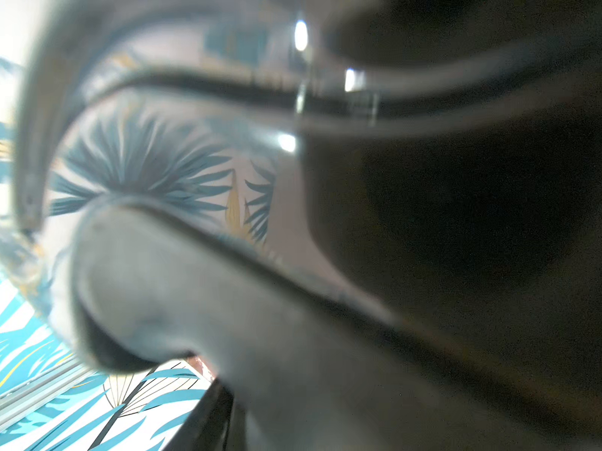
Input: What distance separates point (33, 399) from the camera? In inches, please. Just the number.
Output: 17.1
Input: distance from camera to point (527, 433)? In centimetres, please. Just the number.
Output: 6.3
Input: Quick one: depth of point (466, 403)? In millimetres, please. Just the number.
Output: 68
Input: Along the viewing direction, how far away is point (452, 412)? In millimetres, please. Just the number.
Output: 62
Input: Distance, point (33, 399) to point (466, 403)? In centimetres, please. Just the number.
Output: 65.7
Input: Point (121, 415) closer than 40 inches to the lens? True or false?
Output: True
